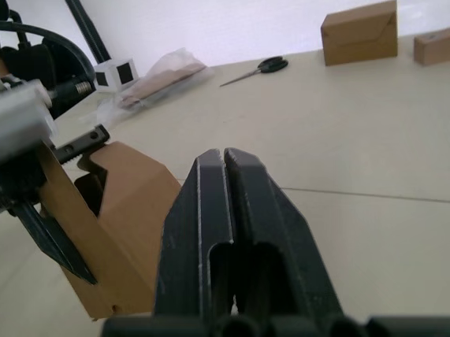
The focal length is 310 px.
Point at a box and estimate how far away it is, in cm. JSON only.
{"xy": [431, 46], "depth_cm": 38.0}
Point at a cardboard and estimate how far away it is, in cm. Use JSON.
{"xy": [358, 34], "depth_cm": 46.7}
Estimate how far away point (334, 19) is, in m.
0.500
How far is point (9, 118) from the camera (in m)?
0.139
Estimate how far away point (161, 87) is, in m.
0.617
